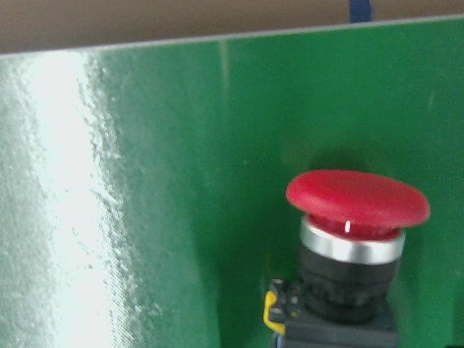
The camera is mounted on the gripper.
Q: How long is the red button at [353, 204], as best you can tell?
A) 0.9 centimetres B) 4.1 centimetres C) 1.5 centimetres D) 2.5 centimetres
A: B
